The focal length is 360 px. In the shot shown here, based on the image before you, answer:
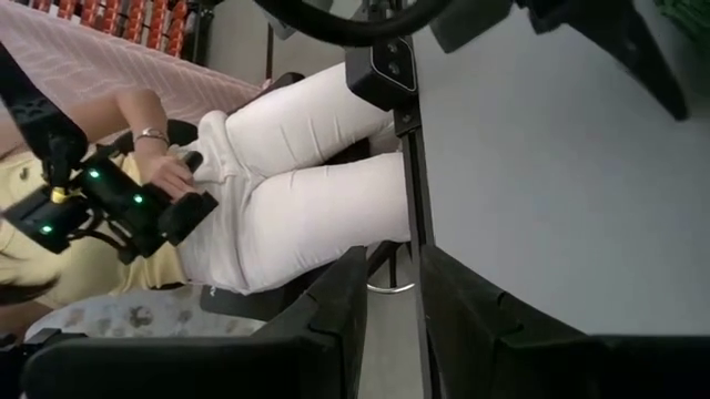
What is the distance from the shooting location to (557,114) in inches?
7.38

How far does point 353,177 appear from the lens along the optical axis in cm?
59.8

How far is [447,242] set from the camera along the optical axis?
0.22m

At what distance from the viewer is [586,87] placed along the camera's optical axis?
0.18 meters

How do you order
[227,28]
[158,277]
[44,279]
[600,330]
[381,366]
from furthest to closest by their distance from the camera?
[227,28], [381,366], [158,277], [44,279], [600,330]

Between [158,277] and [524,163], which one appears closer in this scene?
[524,163]

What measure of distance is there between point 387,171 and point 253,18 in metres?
2.49

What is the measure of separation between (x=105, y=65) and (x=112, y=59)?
46 mm

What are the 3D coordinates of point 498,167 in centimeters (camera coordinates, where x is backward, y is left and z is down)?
(-20.4, -8.0, -2.0)

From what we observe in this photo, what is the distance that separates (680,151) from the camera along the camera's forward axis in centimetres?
14.9

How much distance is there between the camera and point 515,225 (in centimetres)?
19.1

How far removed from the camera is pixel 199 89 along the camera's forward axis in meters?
1.74

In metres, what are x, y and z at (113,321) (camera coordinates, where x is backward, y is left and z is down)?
(-1.244, 0.866, 0.420)

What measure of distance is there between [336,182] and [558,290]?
1.520 ft

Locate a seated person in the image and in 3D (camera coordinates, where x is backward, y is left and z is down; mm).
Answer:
(277, 190), at (-646, 148, -23)

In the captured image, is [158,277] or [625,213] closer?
[625,213]

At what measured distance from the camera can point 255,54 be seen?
2.40m

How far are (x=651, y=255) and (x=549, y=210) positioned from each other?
0.148 ft
